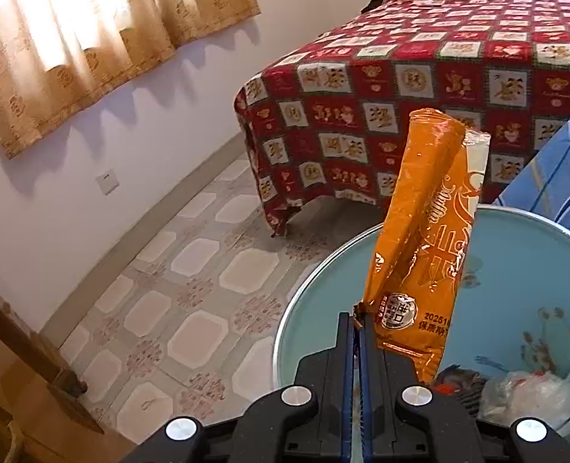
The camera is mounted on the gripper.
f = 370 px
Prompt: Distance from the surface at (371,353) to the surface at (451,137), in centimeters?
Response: 13.0 centimeters

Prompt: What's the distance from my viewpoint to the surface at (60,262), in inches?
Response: 52.3 inches

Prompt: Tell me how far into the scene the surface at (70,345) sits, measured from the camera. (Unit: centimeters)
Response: 128.6 centimeters

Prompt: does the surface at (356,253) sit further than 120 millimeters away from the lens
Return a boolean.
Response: True

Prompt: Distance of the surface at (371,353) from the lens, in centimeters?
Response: 9.5 centimeters

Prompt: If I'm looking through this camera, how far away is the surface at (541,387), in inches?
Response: 7.4 inches

